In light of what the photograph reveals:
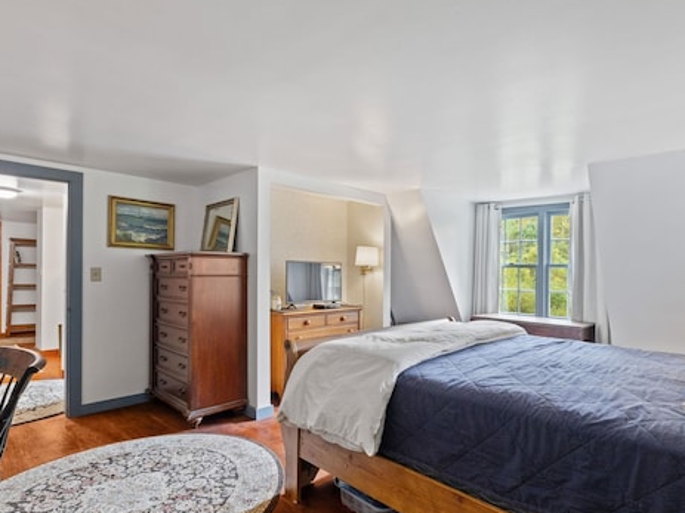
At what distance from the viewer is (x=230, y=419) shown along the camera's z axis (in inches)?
143

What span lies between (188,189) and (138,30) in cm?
307

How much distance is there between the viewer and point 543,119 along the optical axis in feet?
7.73

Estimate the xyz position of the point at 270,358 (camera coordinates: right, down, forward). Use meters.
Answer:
(-0.66, 0.96, 3.91)

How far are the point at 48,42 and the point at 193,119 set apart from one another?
0.86m

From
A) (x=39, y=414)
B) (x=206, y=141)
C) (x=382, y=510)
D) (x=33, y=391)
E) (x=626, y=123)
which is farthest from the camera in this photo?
(x=33, y=391)

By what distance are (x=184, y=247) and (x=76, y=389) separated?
160 cm

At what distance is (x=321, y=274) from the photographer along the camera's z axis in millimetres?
4985

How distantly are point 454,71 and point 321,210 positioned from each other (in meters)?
3.60

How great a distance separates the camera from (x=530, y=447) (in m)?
1.38

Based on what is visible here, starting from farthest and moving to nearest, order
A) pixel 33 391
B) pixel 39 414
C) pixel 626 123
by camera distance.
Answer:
1. pixel 33 391
2. pixel 39 414
3. pixel 626 123

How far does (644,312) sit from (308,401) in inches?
121

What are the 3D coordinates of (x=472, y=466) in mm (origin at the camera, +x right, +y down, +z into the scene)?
(510, 819, 1537)

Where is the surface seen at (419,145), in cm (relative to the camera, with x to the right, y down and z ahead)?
(57, -80, 296)

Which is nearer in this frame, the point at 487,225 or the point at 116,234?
the point at 116,234

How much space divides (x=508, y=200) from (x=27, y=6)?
15.5 feet

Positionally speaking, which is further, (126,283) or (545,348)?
(126,283)

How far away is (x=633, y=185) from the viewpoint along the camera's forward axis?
3.08 meters

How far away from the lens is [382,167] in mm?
3626

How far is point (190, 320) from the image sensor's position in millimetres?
3551

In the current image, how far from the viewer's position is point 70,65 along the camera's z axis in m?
1.93

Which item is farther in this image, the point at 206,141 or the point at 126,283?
the point at 126,283

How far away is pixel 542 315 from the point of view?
4786 millimetres
